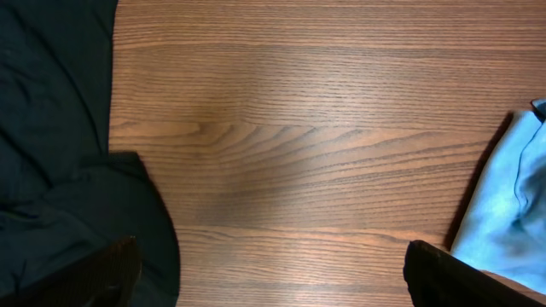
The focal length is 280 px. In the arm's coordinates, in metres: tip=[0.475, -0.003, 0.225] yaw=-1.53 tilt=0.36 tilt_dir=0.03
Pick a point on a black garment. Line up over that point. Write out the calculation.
Black garment: at (80, 199)
Spot straight below the gripper: (272, 164)
Gap right in the picture: about -0.220 m
Gap up in the picture: about -0.042 m
Picture right, in the arm's axes = (cos(yaw), sin(yaw)) = (cos(-1.53), sin(-1.53)) = (0.041, -0.999)
Picture up, in the arm's axes = (-sin(yaw), cos(yaw)) = (0.999, 0.041)
Move = gap right * picture right + gap up * picture up = -0.220 * (0.041, -0.999) + (-0.042) * (0.999, 0.041) = (-0.051, 0.218) m
Goal = tip + move = (0.475, -0.003) + (-0.051, 0.218) = (0.424, 0.215) m
Distance to move = sqrt((-0.051)^2 + 0.218^2) = 0.224 m
Already lined up (within 0.02 m)? 0.224 >= 0.02, so no
